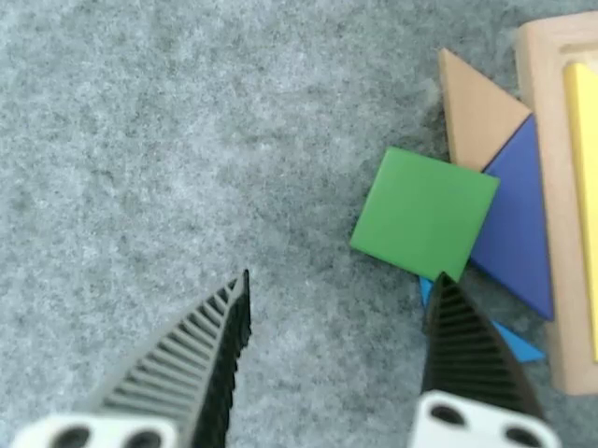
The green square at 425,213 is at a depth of 13cm.
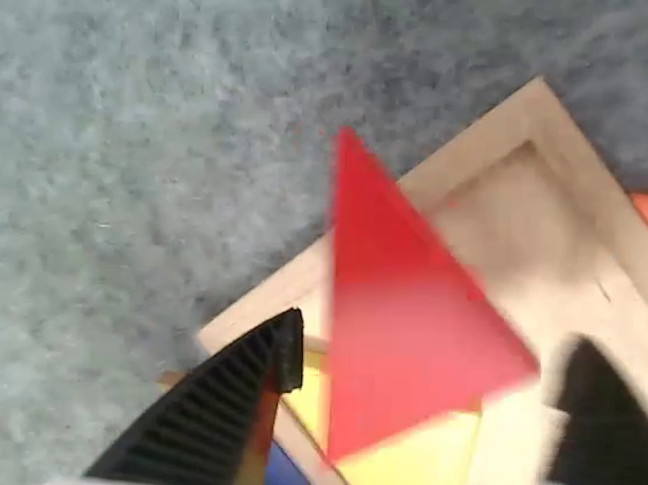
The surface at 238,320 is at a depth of 17cm.
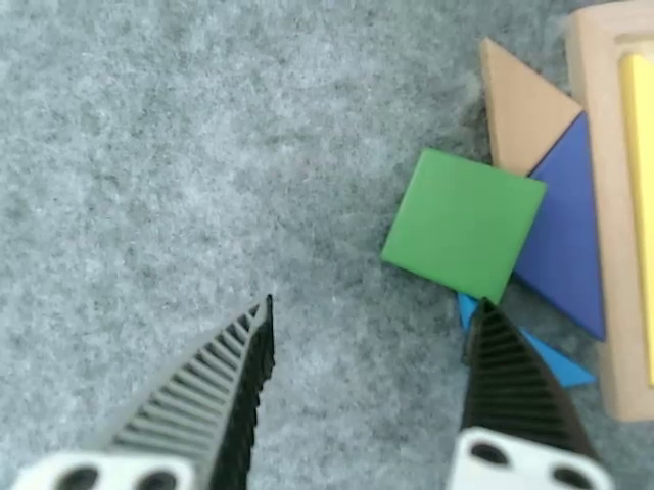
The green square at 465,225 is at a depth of 13cm.
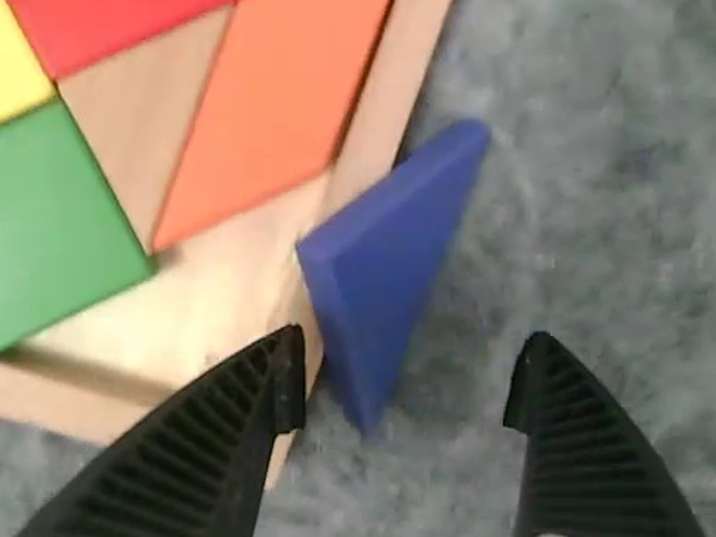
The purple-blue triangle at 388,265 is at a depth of 13cm.
